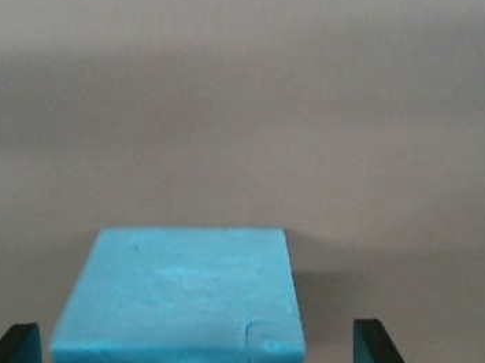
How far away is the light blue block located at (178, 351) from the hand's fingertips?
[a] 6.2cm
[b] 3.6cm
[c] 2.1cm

[b] 3.6cm

